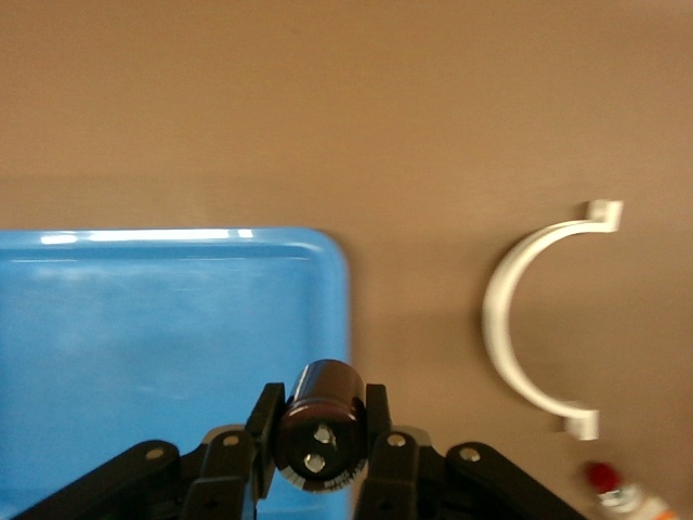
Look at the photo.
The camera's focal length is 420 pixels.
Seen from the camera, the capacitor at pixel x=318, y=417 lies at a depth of thirteen centimetres.
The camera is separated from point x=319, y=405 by thirteen centimetres.
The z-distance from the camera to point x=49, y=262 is thirty-three centimetres.
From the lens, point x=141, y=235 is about thirty-one centimetres away.
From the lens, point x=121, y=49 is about thirty-three centimetres away.
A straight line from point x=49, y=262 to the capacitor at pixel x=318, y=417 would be thirty-one centimetres long.
